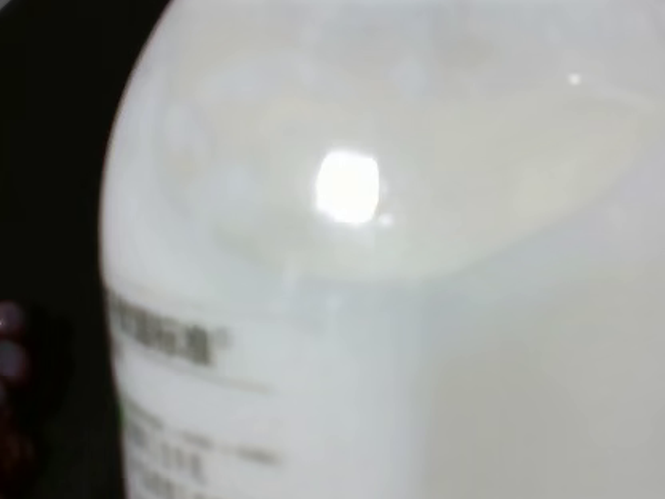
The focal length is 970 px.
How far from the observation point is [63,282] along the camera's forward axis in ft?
1.525

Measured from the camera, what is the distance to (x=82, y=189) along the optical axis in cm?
49.7

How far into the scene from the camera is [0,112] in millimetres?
536

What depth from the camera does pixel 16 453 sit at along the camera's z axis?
1.328 ft

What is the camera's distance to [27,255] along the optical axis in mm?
477

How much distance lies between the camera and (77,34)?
564 millimetres

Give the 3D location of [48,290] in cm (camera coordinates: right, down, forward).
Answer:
(-13.2, 1.9, 46.3)

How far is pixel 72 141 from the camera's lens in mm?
517

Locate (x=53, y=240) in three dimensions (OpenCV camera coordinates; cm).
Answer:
(-13.4, -0.4, 48.0)

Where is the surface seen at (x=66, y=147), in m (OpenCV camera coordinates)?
(-0.137, -0.052, 0.515)

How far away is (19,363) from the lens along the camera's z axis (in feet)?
1.373

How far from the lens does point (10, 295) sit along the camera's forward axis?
464 millimetres
